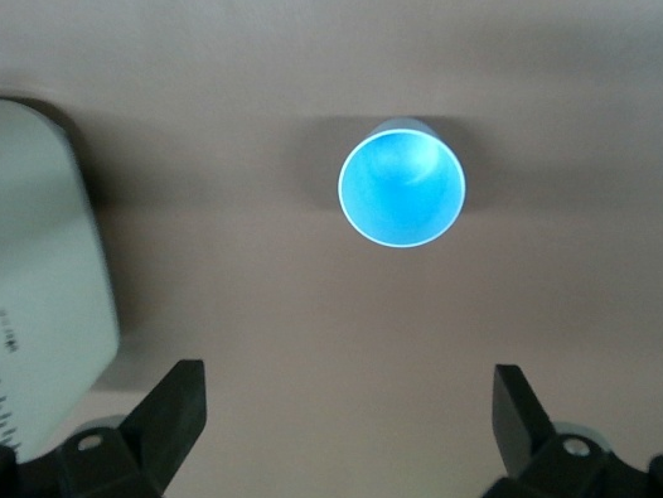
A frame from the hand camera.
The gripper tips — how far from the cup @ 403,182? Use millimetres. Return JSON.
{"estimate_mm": 232}
